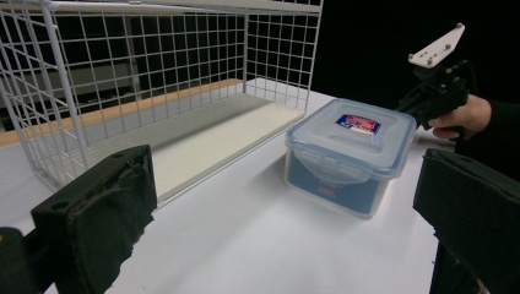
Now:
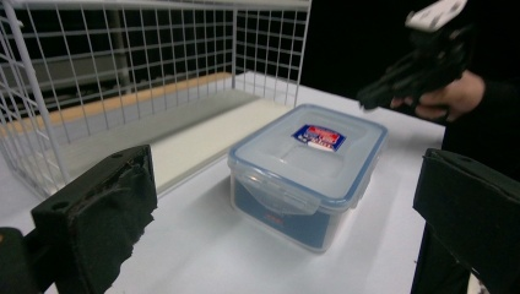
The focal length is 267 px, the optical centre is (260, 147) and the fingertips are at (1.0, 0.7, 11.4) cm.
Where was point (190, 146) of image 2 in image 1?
[205, 147]
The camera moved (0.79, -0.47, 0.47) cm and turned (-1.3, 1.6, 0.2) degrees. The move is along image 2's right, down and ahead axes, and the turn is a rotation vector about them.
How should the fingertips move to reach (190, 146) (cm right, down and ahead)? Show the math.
Match in image 1: (205, 147)
Lens distortion: small
Corrected for the turn = (205, 147) rotated by (1.3, -1.6, -0.2) degrees = (197, 141)
Shift in x = 197 - 190 = 7 px, too small to triangulate
Depth by eye ~ 36.0 cm
Right of the camera = (x - centre x) * depth / focal length = (190 - 260) * 36.0 / 267 = -9.4 cm
Down from the camera = (y - centre y) * depth / focal length = (146 - 147) * 36.0 / 267 = -0.1 cm
From the fingertips = (right, down, depth) - fingertips = (-9.4, -0.1, 36.0) - (1.0, 0.7, 11.4) = (-10.4, -0.8, 24.6) cm
If I closed now, would that point be between the fingertips? no
